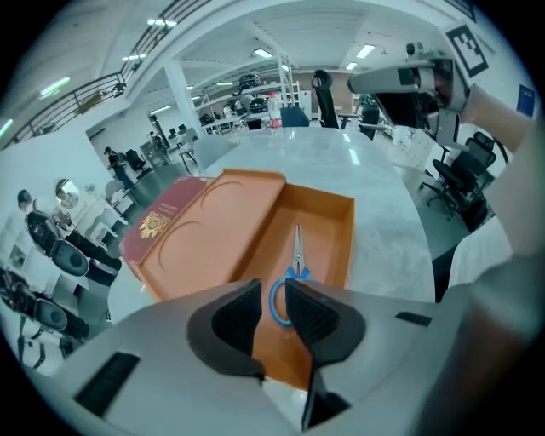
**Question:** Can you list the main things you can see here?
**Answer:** Scissors, open box, lid, red booklet, table, office chairs, people, ceiling lights

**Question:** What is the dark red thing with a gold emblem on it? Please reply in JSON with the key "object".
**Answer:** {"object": "booklet that looks like a passport"}

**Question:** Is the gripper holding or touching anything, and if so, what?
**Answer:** Blue-handled scissors, apparently between its jaws

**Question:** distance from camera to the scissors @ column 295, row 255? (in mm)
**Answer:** 189

